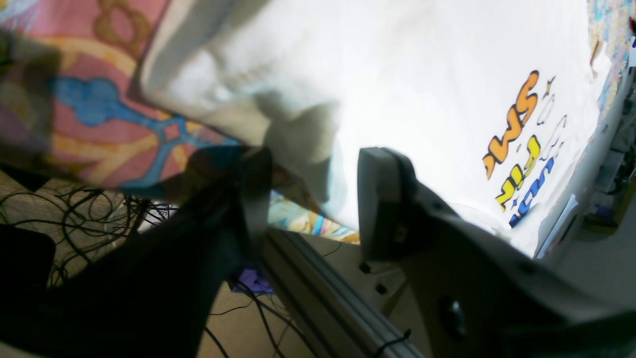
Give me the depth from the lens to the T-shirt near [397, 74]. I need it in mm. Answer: 136 millimetres
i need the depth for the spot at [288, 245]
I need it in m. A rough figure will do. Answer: 0.38 metres
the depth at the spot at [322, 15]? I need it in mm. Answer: 100 millimetres
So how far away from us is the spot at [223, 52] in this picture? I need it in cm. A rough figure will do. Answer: 9 centimetres
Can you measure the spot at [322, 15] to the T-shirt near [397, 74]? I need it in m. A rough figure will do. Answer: 0.05 metres
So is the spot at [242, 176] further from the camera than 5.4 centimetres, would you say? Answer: Yes
